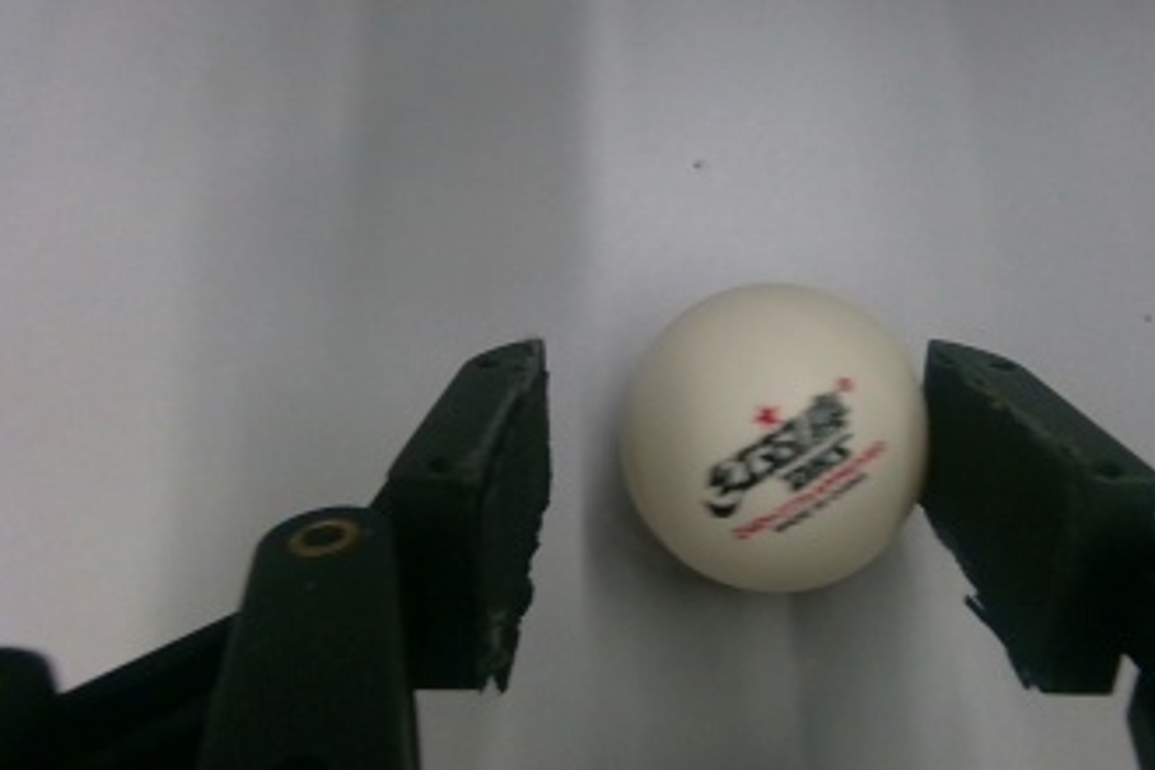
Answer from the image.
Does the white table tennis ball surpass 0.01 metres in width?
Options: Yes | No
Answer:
Yes
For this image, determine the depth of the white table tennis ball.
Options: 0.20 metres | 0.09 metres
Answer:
0.09 metres
